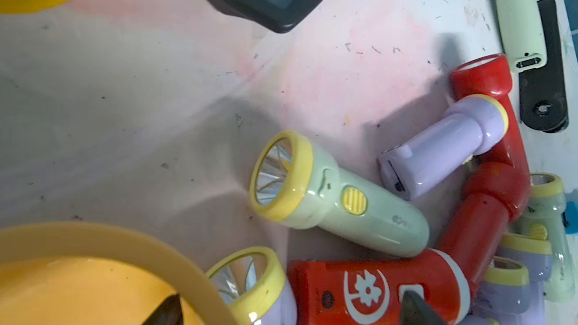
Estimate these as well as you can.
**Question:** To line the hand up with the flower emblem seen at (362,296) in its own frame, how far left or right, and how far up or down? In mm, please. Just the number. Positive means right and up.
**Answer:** (+41, -68)

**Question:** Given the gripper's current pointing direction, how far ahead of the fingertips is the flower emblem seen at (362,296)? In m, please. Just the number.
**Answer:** 0.048

